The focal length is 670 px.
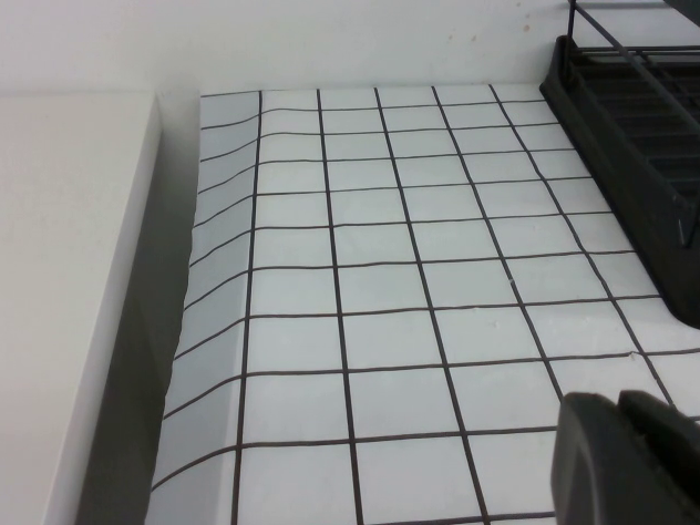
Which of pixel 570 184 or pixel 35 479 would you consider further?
pixel 570 184

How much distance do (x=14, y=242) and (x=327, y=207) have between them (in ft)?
0.66

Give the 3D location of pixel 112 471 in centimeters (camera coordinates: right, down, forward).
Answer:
(-14.0, 12.3, 39.9)

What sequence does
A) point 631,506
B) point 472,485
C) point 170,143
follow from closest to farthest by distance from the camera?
point 631,506, point 472,485, point 170,143

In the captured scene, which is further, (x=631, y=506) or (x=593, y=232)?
(x=593, y=232)

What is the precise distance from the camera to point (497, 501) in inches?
11.16

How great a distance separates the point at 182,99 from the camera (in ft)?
2.01

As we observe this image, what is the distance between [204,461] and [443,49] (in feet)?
1.41

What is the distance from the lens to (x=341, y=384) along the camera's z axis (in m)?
0.34

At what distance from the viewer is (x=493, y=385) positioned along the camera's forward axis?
0.33 m

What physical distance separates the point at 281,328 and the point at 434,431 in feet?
0.34

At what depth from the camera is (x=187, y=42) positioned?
22.91 inches

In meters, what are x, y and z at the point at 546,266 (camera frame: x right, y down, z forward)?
(0.119, 0.002, 0.407)

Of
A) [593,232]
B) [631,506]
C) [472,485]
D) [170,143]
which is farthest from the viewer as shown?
[170,143]

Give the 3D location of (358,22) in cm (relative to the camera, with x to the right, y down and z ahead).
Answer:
(0.7, -20.4, 57.9)

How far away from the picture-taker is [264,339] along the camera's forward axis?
36.1 cm

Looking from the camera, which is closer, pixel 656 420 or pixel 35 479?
pixel 656 420

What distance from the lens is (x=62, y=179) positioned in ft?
1.61

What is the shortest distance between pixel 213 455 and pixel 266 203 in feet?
0.68

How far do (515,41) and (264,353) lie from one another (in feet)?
1.28

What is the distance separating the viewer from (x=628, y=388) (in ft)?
1.08

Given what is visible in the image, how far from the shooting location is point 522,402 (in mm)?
324

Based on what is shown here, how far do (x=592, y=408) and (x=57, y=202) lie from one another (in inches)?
17.33
